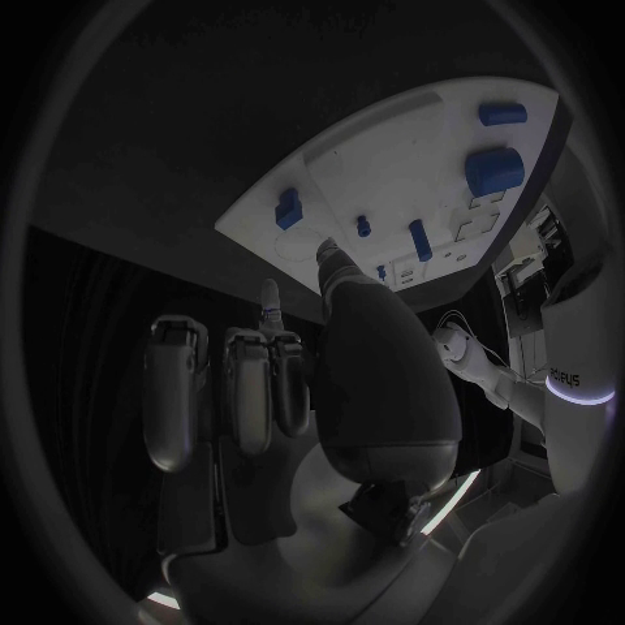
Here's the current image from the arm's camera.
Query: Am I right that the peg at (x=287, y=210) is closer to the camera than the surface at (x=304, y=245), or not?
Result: Yes.
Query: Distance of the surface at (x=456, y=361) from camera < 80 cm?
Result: Yes.
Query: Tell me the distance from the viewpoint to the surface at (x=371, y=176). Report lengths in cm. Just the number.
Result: 12.4
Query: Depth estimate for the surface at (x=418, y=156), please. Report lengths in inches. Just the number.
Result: 4.1
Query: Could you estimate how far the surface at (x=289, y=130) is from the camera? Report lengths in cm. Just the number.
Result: 10.5
